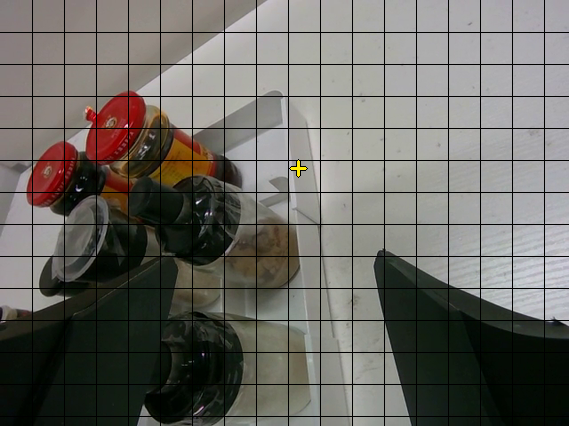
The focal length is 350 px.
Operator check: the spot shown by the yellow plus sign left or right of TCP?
right
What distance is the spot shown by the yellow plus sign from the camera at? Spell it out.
twenty-nine centimetres
